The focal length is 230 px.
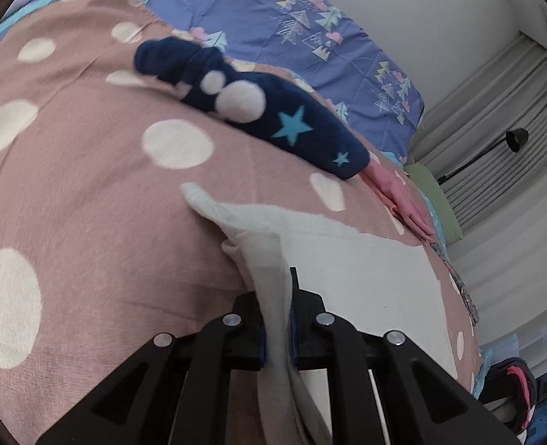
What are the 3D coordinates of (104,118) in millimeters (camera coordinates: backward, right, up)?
(-152, -156, 93)

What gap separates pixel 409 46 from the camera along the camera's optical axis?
0.855m

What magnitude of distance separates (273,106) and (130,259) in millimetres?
241

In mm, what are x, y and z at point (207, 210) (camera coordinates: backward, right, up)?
(-155, -46, 8)

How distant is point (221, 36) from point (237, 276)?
0.809 m

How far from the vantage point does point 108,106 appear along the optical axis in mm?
165

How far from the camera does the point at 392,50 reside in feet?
2.889

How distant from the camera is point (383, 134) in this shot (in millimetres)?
1023

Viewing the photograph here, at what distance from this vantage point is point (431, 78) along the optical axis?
1029mm

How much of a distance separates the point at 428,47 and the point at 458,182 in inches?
34.49

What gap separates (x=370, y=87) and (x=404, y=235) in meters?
0.866

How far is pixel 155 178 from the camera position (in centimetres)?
15.1

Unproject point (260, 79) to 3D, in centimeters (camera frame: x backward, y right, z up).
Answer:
(-25.4, -1.8, 18.2)

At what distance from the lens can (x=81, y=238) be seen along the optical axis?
0.101m

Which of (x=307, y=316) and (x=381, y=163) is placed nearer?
(x=307, y=316)

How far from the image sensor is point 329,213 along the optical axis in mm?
258

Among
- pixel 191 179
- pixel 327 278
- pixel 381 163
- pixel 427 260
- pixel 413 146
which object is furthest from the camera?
pixel 413 146

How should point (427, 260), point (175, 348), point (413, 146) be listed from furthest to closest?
point (413, 146)
point (427, 260)
point (175, 348)

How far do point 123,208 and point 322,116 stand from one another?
0.907ft

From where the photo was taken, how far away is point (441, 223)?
3.102 ft

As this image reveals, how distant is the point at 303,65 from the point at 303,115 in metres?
0.664

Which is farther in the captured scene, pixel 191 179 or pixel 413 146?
pixel 413 146

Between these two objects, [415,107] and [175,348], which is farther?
[415,107]
